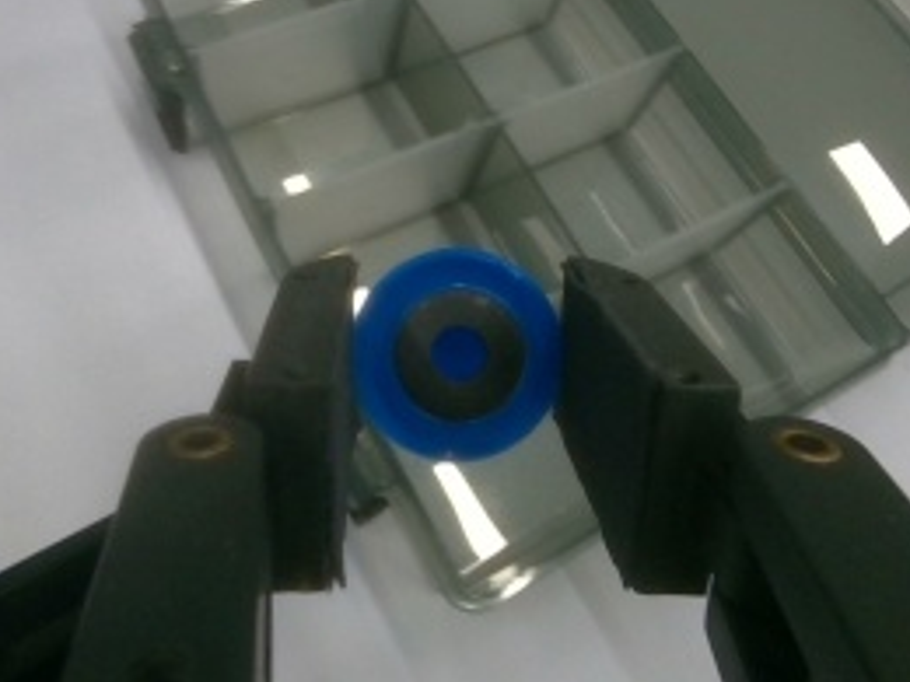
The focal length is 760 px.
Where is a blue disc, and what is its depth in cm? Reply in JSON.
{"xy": [453, 354], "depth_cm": 9.4}
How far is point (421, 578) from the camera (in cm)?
18.5
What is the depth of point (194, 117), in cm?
20.6
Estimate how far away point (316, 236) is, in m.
0.204
